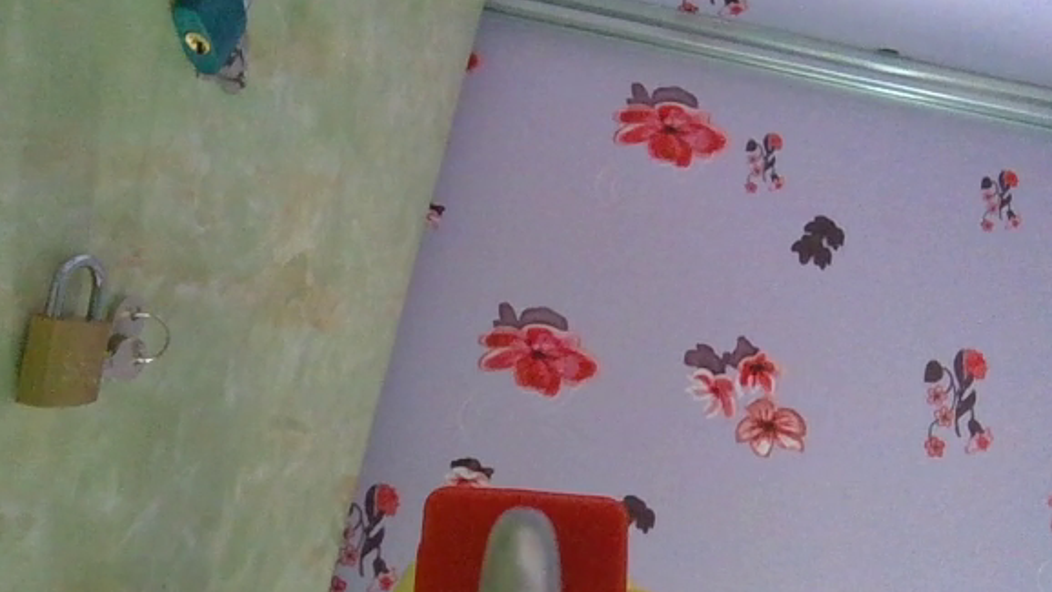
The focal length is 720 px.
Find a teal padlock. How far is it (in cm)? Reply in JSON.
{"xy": [208, 13], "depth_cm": 22.4}
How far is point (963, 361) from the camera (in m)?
0.72
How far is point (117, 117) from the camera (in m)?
0.20
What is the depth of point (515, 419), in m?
0.71
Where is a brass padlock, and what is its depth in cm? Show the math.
Pixel: (62, 356)
Endpoints: (29, 324), (107, 340)
Span in pixels = √((107 - 29)² + (340 - 324)²) = 80 px
Actual span ≈ 2.2 cm
Depth = focal length · actual span / span in pixels = 720 · 2.2 / 80 = 19.8 cm
